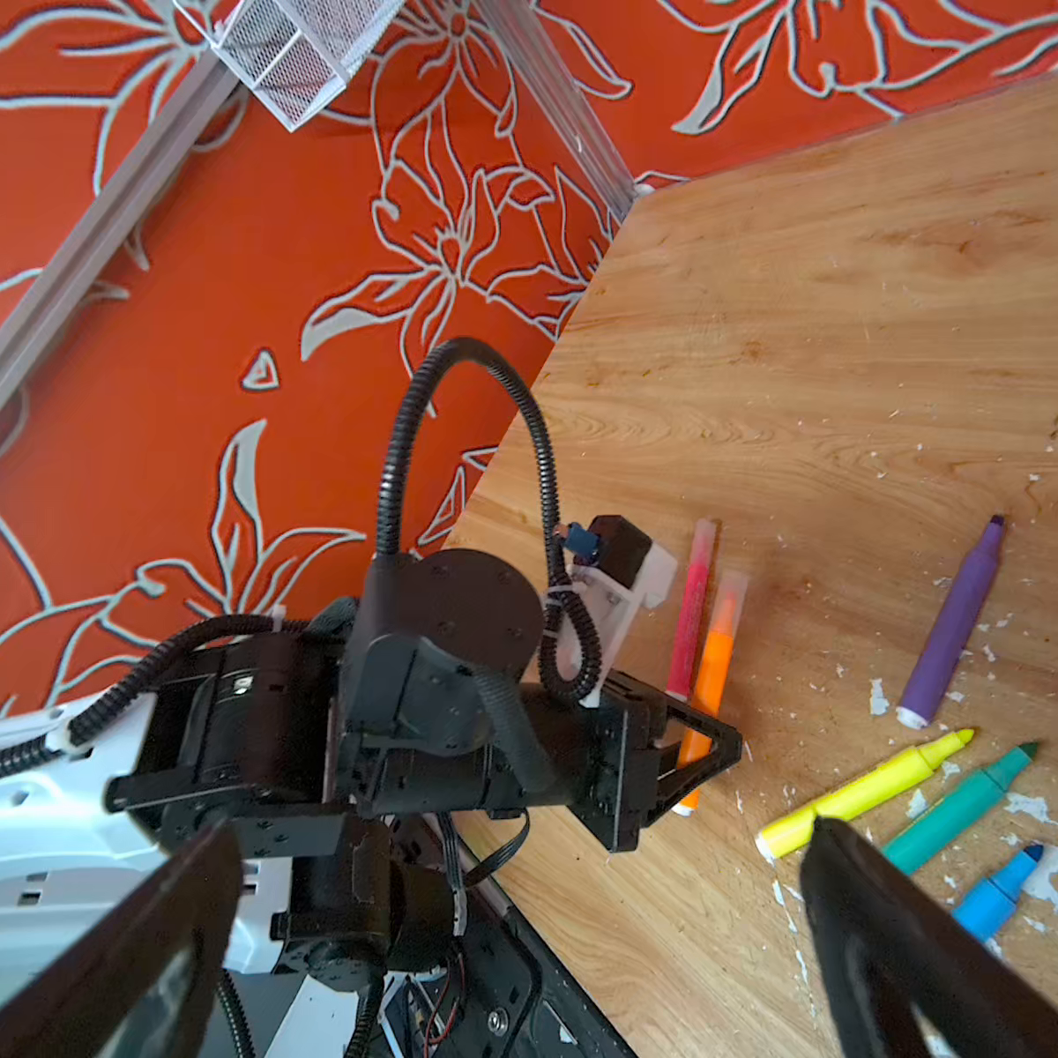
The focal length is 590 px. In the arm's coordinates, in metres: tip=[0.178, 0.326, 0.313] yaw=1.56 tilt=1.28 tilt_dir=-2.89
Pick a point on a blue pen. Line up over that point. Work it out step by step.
Blue pen: at (987, 909)
Spot straight below the gripper: (971, 1000)
Offset right in the image ≈ 0.021 m
Offset up in the image ≈ 0.029 m
Image right, in the arm's axes = (cos(yaw), sin(yaw)) = (cos(1.56), sin(1.56)) = (0.011, 1.000)
Image up, in the arm's axes = (-sin(yaw), cos(yaw)) = (-1.000, 0.011)
Move = offset right · image right + offset up · image up = 0.021 · (0.011, 1.000) + 0.029 · (-1.000, 0.011) = (-0.029, 0.021) m
Target = tip + move = (0.178, 0.326) + (-0.029, 0.021) = (0.149, 0.347) m
Length of the move = √((-0.029)² + 0.021²) = 0.036 m
Lined up to begin with (within 0.02 m)? 0.036 ≥ 0.02, so no
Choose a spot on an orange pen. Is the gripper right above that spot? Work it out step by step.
Orange pen: at (733, 585)
Spot straight below the gripper: (971, 1000)
Offset right in the image ≈ -0.052 m
Offset up in the image ≈ 0.227 m
Image right, in the arm's axes = (cos(yaw), sin(yaw)) = (cos(1.56), sin(1.56)) = (0.011, 1.000)
Image up, in the arm's axes = (-sin(yaw), cos(yaw)) = (-1.000, 0.011)
Move = offset right · image right + offset up · image up = -0.052 · (0.011, 1.000) + 0.227 · (-1.000, 0.011) = (-0.228, -0.050) m
Target = tip + move = (0.178, 0.326) + (-0.228, -0.050) = (-0.050, 0.276) m
Length of the move = √((-0.228)² + (-0.050)²) = 0.233 m
Lined up (within 0.02 m)? 0.233 ≥ 0.02, so no
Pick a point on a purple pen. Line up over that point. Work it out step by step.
Purple pen: at (934, 670)
Spot straight below the gripper: (971, 1000)
Offset right in the image ≈ 0.043 m, after correcting for the viewing angle (in raw pixels, the point is left of the landing spot)
Offset up in the image ≈ 0.129 m
Image right, in the arm's axes = (cos(yaw), sin(yaw)) = (cos(1.56), sin(1.56)) = (0.011, 1.000)
Image up, in the arm's axes = (-sin(yaw), cos(yaw)) = (-1.000, 0.011)
Move = offset right · image right + offset up · image up = 0.043 · (0.011, 1.000) + 0.129 · (-1.000, 0.011) = (-0.129, 0.044) m
Target = tip + move = (0.178, 0.326) + (-0.129, 0.044) = (0.049, 0.370) m
Length of the move = √((-0.129)² + 0.044²) = 0.136 m
Lined up to begin with (within 0.02 m)? 0.136 ≥ 0.02, so no
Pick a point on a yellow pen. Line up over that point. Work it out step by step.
Yellow pen: at (916, 762)
Spot straight below the gripper: (971, 1000)
Offset right in the image ≈ 0.017 m, after correcting for the viewing angle (in raw pixels, the point is left of the landing spot)
Offset up in the image ≈ 0.090 m
Image right, in the arm's axes = (cos(yaw), sin(yaw)) = (cos(1.56), sin(1.56)) = (0.011, 1.000)
Image up, in the arm's axes = (-sin(yaw), cos(yaw)) = (-1.000, 0.011)
Move = offset right · image right + offset up · image up = 0.017 · (0.011, 1.000) + 0.090 · (-1.000, 0.011) = (-0.090, 0.018) m
Target = tip + move = (0.178, 0.326) + (-0.090, 0.018) = (0.088, 0.344) m
Length of the move = √((-0.090)² + 0.018²) = 0.092 m
Lined up to begin with (within 0.02 m)? 0.092 ≥ 0.02, so no
